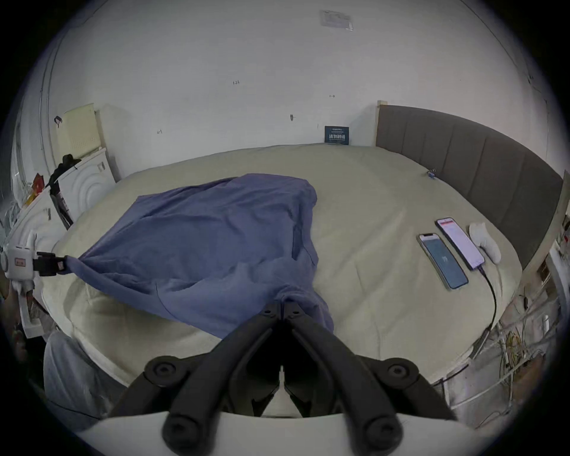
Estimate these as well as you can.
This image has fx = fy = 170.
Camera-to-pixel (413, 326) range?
15.9 cm.
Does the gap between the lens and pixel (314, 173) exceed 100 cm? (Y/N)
N.
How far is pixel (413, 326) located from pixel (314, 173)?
49.4 cm.
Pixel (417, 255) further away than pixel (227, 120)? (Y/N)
N.
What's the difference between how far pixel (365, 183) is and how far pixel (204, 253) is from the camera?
19.1 cm.
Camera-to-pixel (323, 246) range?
28.7 cm.
